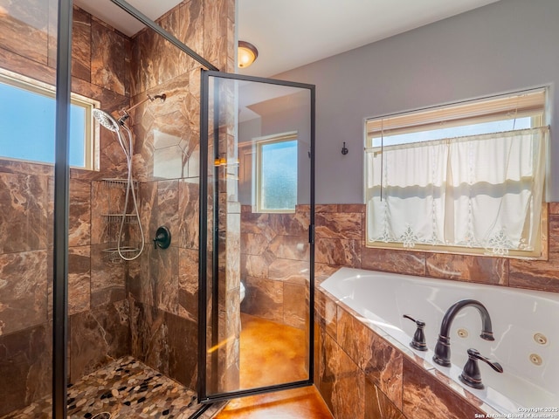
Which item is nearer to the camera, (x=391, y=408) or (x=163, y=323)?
(x=391, y=408)

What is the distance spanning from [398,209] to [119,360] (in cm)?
268

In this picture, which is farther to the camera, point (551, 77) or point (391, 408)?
point (551, 77)

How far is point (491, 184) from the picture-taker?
1.69 meters

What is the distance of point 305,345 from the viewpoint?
173cm

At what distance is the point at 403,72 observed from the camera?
1.97m

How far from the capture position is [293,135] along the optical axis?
1.84m

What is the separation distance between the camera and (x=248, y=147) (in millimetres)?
1724

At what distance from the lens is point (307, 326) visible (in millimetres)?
1683

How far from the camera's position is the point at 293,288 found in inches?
81.9

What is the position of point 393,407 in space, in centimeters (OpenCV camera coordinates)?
(46, 80, 90)

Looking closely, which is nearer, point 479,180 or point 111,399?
point 111,399

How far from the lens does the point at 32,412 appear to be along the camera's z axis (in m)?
1.06

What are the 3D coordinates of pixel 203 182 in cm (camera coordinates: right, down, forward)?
(-49, -18, 143)

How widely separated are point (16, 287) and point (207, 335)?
1.05m

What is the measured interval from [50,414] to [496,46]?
340 centimetres

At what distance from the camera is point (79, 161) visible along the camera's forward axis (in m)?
1.65

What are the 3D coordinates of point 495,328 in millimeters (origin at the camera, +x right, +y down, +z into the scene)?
(1465, 808, 1509)

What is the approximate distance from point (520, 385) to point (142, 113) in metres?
3.16

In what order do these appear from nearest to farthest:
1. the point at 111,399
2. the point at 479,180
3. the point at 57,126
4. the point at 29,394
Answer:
the point at 57,126, the point at 29,394, the point at 111,399, the point at 479,180

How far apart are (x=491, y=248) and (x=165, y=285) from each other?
249 centimetres

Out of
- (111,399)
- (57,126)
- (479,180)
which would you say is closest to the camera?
(57,126)

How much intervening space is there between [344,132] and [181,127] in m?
1.50
